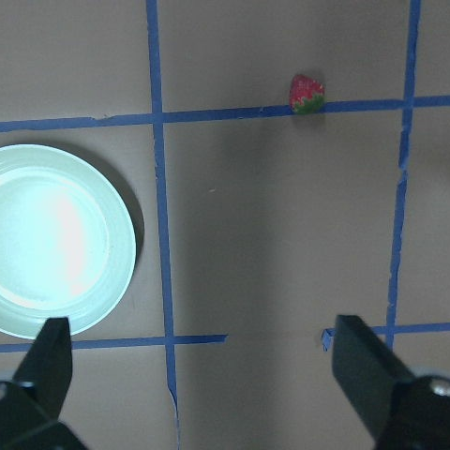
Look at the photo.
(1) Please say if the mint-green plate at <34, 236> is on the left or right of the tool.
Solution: left
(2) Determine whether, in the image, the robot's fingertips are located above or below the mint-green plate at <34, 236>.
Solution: below
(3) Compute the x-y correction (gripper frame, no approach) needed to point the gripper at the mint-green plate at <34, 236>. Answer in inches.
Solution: left by 6.1 in, then down by 1.4 in
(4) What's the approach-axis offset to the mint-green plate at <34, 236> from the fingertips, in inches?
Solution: 11.1 in
